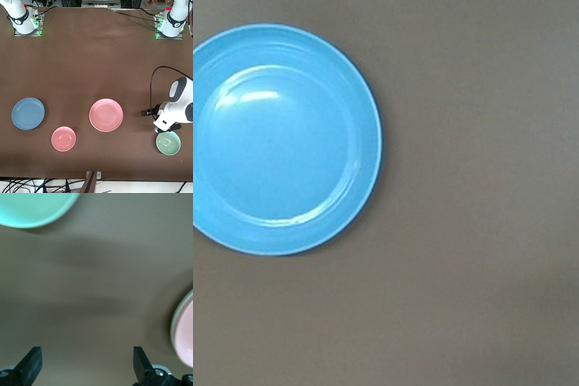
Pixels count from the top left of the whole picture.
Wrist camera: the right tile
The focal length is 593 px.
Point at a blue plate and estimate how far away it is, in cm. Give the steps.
Location: (270, 140)
Endpoints: (268, 24), (268, 255)
Apparent size = 255 − 24 = 231 px
Real size ≈ 20.1 cm
Distance from the camera = focal length × real size / apparent size = 593 × 20.1 / 231 = 51.6 cm
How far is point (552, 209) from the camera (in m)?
0.543
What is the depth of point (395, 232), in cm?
55.1
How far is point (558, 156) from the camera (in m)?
0.534
